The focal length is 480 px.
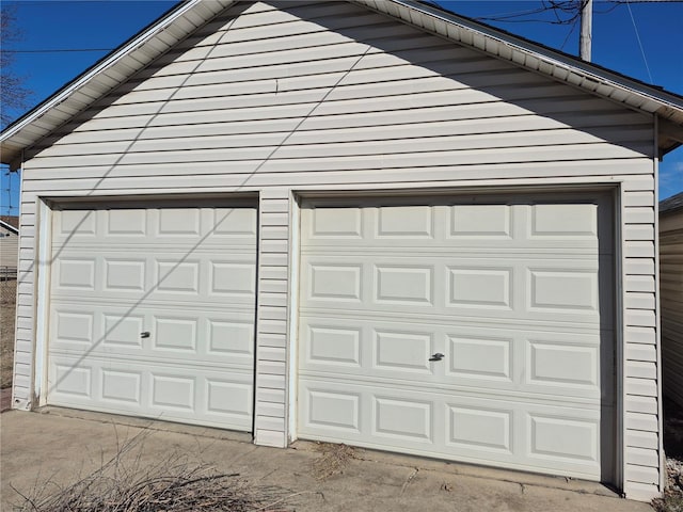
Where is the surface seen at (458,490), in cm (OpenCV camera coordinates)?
(95, 191, 389)

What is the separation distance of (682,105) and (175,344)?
205 inches

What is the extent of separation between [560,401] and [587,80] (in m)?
2.70

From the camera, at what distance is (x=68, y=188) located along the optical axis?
18.5ft

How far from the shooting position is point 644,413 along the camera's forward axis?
3809mm

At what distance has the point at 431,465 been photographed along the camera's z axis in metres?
4.34

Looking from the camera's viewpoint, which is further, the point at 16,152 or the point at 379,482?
the point at 16,152

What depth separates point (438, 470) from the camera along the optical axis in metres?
4.25

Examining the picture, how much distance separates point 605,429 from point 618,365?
574 mm

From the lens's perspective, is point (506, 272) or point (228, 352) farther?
point (228, 352)

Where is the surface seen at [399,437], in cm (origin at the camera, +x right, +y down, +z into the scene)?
(56, 174, 455)

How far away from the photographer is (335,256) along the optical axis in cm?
484

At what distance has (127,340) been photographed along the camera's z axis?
5.53m

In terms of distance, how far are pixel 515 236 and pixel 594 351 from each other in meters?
1.18

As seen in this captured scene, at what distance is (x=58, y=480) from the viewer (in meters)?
3.94

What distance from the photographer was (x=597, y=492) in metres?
3.87

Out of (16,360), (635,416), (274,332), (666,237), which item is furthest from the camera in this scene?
(666,237)

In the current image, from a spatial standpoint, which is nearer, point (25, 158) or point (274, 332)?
point (274, 332)

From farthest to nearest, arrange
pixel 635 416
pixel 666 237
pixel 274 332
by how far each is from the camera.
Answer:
pixel 666 237, pixel 274 332, pixel 635 416

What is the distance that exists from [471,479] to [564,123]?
3.16 metres

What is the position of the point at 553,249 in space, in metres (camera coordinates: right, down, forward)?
(1.87, -0.06, 4.21)

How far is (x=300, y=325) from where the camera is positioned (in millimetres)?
4891

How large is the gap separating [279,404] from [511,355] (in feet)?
7.47
